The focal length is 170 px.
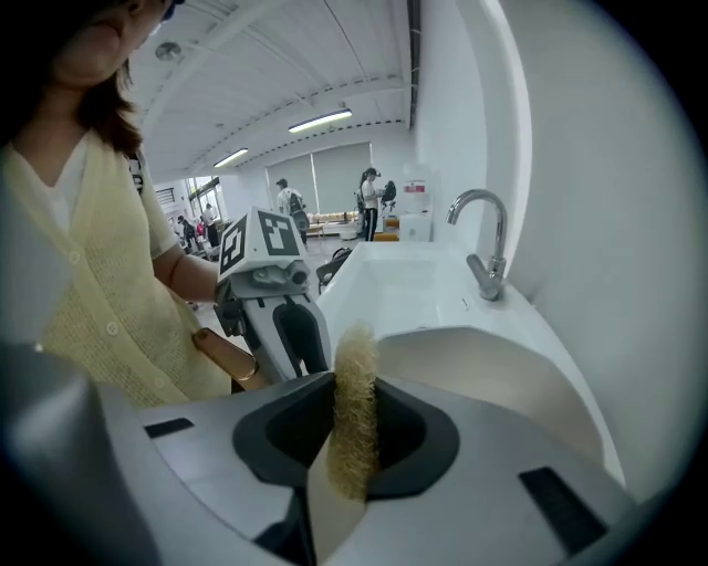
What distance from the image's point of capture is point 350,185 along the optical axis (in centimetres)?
376.5

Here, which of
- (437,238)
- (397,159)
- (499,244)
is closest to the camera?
(499,244)

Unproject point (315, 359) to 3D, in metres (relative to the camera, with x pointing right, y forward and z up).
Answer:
(-0.038, 0.180, -0.080)

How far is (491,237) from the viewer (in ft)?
1.659

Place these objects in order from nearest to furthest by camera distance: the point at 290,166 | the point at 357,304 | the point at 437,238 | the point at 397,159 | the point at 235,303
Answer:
the point at 235,303
the point at 357,304
the point at 437,238
the point at 397,159
the point at 290,166

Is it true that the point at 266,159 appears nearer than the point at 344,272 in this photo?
No

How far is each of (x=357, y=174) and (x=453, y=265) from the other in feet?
13.331

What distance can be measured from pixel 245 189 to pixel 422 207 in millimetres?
5179

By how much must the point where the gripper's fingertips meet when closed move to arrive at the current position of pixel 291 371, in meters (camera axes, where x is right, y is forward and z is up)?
(-0.044, 0.029, -0.020)

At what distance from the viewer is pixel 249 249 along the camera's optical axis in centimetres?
13.9

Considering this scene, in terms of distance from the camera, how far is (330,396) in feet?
0.301

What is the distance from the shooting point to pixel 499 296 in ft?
1.126

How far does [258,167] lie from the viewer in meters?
3.809

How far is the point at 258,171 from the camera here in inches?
152.35

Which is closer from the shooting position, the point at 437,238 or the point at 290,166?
the point at 437,238

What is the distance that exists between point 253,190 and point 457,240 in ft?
17.775

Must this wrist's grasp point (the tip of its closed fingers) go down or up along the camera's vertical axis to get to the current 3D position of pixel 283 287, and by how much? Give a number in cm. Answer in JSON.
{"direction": "up", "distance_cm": 5.5}

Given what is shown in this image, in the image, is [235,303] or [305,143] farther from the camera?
[305,143]

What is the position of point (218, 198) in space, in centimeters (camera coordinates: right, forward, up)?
(-405.1, 404.4, 282.4)

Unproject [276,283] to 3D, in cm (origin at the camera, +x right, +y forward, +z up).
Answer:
(-7.9, 17.3, 0.6)

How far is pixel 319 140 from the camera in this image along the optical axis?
3.316 m

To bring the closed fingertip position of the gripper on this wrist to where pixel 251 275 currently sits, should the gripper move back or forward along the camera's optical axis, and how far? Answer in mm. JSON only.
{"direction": "forward", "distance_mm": 52}

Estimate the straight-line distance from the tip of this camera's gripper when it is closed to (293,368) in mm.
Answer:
57

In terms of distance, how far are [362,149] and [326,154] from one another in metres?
0.885

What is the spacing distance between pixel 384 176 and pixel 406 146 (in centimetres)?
86.3

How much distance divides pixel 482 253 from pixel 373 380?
2.303ft

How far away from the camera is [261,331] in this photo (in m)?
0.141
